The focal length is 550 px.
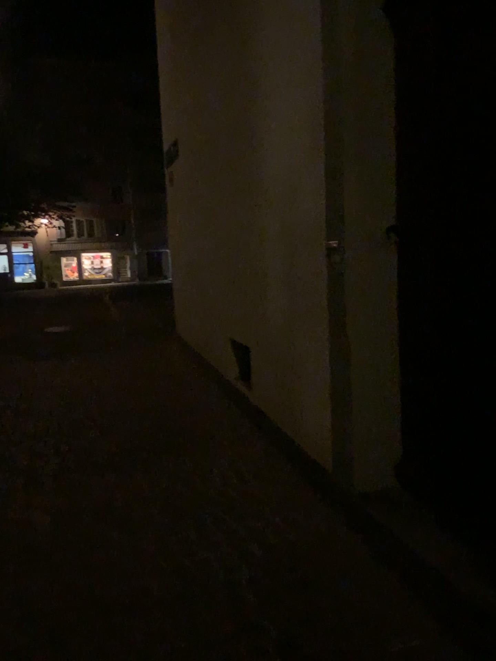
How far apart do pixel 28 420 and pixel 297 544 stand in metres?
2.89

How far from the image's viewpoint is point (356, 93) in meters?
2.48

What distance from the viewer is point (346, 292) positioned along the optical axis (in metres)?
2.63

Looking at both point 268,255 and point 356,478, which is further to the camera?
point 268,255

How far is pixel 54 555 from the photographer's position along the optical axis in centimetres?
262

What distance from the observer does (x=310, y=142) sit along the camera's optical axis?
9.28 ft

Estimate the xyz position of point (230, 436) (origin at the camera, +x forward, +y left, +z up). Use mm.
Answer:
(4000, 123, -824)

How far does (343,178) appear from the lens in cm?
253

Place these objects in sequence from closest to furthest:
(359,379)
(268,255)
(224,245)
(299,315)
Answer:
1. (359,379)
2. (299,315)
3. (268,255)
4. (224,245)

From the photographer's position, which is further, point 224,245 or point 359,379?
point 224,245

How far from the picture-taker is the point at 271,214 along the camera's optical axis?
3555mm

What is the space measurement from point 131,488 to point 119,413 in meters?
1.45

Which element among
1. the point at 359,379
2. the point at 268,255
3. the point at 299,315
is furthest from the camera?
the point at 268,255

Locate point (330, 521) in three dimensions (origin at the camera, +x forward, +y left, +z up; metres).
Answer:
(2.79, -0.42, -1.01)

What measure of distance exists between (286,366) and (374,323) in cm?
92

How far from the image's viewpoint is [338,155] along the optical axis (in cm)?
253

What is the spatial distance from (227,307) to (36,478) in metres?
2.05

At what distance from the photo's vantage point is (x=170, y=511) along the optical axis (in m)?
2.97

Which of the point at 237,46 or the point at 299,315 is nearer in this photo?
the point at 299,315

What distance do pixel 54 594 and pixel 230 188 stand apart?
10.2 feet

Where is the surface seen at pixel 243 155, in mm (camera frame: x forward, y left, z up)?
(4043, 30, 1238)

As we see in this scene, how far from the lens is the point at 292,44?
293cm

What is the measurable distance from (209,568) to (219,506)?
55 cm
